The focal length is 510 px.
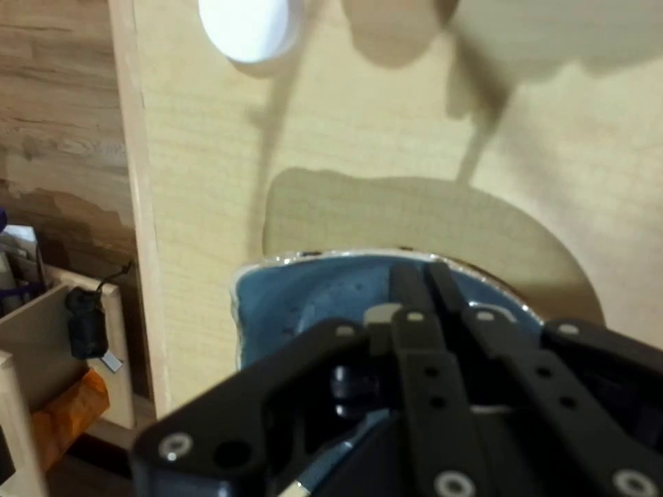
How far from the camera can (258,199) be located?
275mm

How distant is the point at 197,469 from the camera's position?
0.267 ft

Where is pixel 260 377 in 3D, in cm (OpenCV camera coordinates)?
(-1.5, 2.6, 10.3)

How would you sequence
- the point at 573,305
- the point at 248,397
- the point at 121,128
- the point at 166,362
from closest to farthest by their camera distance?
the point at 248,397 < the point at 573,305 < the point at 166,362 < the point at 121,128

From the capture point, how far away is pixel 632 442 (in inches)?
3.05

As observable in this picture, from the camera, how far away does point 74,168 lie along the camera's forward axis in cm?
139.5

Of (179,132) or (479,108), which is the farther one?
(179,132)

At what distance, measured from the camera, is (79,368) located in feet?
4.795

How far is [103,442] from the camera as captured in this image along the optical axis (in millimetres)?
1757

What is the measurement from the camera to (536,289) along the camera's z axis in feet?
0.787

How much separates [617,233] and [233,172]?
7.39 inches

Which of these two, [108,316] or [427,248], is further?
[108,316]

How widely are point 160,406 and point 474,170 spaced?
0.292 m

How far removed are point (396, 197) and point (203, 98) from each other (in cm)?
11.2

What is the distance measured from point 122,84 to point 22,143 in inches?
55.12

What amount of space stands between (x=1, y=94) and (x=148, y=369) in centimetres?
88.9

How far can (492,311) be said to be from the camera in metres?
0.131

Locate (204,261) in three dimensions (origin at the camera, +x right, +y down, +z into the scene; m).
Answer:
(-0.077, 0.008, 0.307)

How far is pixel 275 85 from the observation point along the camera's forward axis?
245 millimetres

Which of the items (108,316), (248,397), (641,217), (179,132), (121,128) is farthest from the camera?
(108,316)

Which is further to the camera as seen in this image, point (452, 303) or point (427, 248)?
point (427, 248)

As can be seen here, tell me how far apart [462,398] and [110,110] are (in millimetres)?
1358

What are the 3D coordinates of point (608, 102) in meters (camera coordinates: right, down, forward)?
(0.109, -0.057, 0.199)
